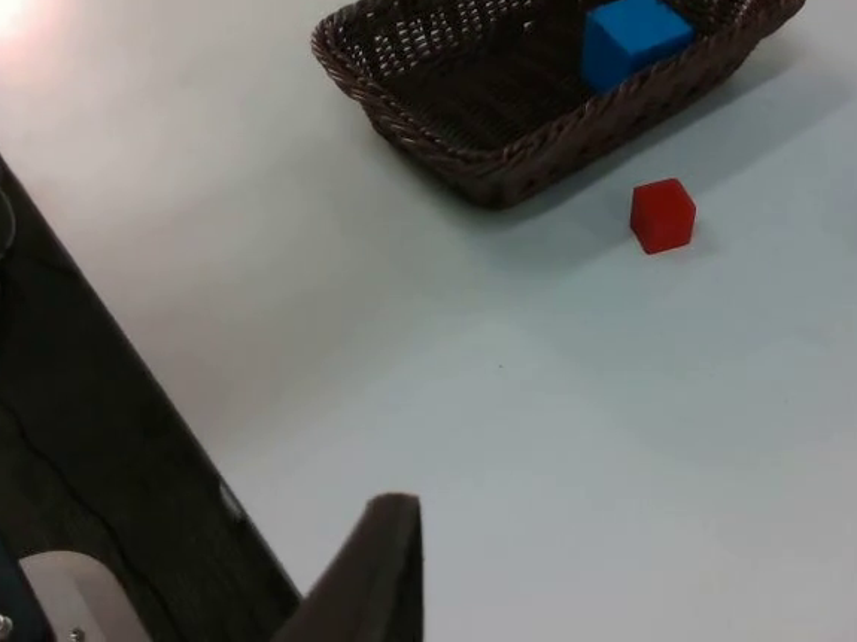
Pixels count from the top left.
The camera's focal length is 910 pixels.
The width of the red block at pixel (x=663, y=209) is 3.9 cm.
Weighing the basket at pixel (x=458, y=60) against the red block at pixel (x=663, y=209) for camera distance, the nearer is the red block.
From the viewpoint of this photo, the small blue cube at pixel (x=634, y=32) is 57.4 cm away.
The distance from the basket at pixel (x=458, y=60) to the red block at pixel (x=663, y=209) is 21.4 cm.
